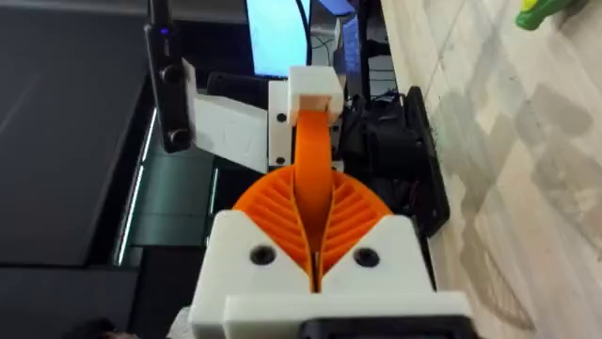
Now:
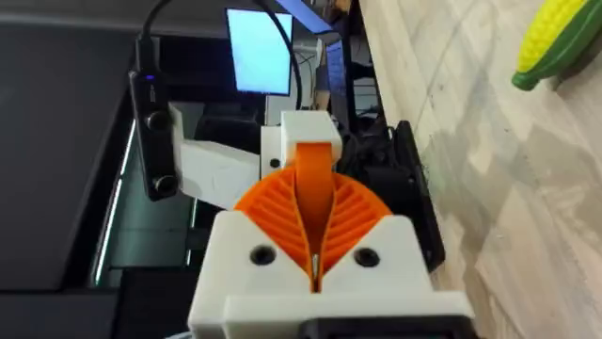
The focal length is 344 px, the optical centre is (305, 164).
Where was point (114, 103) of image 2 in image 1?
[135, 88]
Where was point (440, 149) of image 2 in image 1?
[449, 109]
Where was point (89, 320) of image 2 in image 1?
[113, 295]
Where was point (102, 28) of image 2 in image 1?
[124, 15]
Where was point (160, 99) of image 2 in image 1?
[174, 54]
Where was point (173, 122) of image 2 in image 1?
[187, 77]
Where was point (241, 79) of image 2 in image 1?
[258, 63]
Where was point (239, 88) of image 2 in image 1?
[257, 72]
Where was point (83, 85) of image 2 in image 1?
[106, 70]
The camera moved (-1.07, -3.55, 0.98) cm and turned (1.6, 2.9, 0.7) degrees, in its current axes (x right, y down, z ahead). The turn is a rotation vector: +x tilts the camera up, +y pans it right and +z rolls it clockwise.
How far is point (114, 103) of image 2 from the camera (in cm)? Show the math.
Match in image 1: (135, 88)
Lens distortion: small
Corrected for the turn = (135, 88) rotated by (-1.6, -2.9, -0.7) degrees = (113, 98)
Parallax in y = 98 - 103 = -5 px, too small to triangulate
Depth ≈ 261.5 cm
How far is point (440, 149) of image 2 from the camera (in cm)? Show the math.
Match in image 1: (449, 109)
Lens distortion: small
Corrected for the turn = (449, 109) rotated by (-1.6, -2.9, -0.7) degrees = (428, 118)
Parallax in y = 118 - 149 = -31 px
Pixels from centre = 118 - 164 = -46 px
Depth = (focal length * move down - pixels from centre * move ahead) / parallax = (344 * (-3.55) - (-46) * 0.98) / (-31) = (-1221.2 - (-45.08)) / (-31) = -1176.12 / (-31) = 37.9 cm
